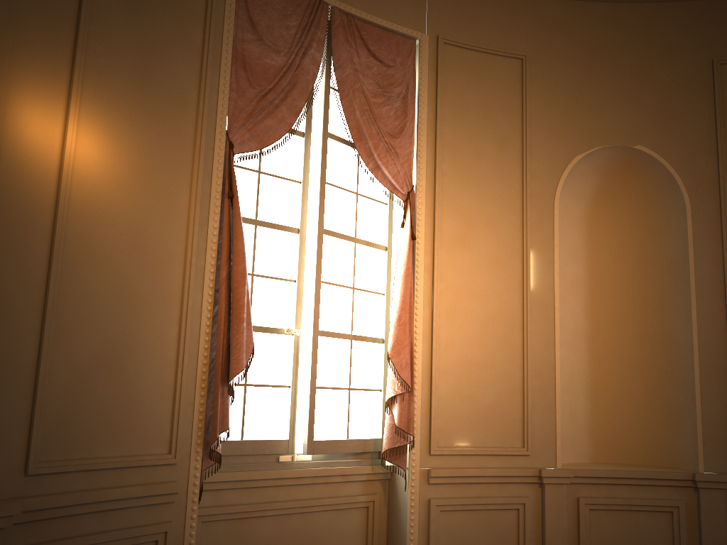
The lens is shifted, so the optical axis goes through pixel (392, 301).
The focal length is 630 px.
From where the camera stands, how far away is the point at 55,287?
8.33 feet

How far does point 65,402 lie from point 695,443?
3747 mm

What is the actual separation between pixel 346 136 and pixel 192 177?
3.98 ft

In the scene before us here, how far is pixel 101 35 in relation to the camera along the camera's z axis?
2.81 metres

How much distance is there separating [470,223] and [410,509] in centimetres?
187

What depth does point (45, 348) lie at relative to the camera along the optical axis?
2.48 metres

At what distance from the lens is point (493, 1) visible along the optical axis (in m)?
4.53

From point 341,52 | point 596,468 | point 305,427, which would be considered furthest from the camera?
point 596,468

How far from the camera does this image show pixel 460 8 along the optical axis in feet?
14.6

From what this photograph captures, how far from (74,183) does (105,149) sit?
23 cm

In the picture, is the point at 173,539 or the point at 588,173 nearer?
the point at 173,539

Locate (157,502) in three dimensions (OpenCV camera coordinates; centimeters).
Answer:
(-107, 91, 286)

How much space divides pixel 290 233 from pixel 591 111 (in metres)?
2.37

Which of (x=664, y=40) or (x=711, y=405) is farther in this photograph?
(x=664, y=40)

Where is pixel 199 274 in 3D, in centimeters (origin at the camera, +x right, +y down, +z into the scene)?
(-97, -13, 315)

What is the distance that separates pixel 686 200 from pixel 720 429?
1575mm

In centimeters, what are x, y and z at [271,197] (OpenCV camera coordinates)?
(-72, -62, 376)

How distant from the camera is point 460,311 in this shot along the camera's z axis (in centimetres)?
411

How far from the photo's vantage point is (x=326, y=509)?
3736 mm

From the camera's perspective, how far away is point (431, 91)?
426cm

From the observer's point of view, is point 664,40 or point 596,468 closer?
point 596,468

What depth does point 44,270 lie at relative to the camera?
2517mm

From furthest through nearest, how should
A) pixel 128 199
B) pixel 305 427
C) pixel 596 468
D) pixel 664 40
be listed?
pixel 664 40, pixel 596 468, pixel 305 427, pixel 128 199
